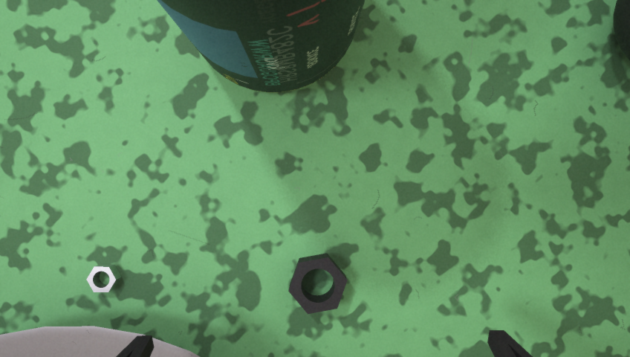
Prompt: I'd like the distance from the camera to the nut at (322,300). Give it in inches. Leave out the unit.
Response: 6.3

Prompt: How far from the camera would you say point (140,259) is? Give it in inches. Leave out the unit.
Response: 6.6

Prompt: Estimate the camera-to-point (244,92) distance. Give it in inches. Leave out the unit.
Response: 6.6

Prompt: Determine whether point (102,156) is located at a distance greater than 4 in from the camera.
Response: Yes.

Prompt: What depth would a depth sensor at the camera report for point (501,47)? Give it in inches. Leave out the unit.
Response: 6.7

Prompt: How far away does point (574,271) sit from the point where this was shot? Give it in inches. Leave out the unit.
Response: 6.7

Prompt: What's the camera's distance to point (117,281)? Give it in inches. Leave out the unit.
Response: 6.4

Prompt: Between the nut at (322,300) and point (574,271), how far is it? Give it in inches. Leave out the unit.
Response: 4.0

